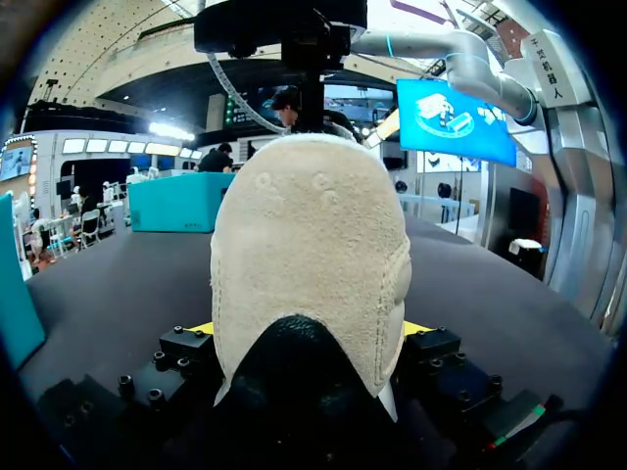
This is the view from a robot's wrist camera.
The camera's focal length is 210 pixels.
<question>in the picture how much farther away the point at (462, 209) is than the point at (484, 199)</question>
<answer>0.7 m</answer>
<question>So how far away from us is the point at (444, 147) in this picture?</question>
<answer>1.2 m</answer>
<question>camera to the point at (435, 82) distance pls</question>
<answer>1.1 m</answer>
<question>Can you tell me which is farther away, the point at (327, 147) or the point at (427, 113)?</question>
<answer>the point at (427, 113)</answer>
<question>what's the real distance the point at (484, 199) to the point at (327, 147)</question>
<answer>2.0 m</answer>
<question>How far off is the point at (444, 147) from the point at (435, 82)?</question>
<answer>0.6 m</answer>
<question>the depth at the point at (179, 162)?</question>
<answer>5.2 m</answer>
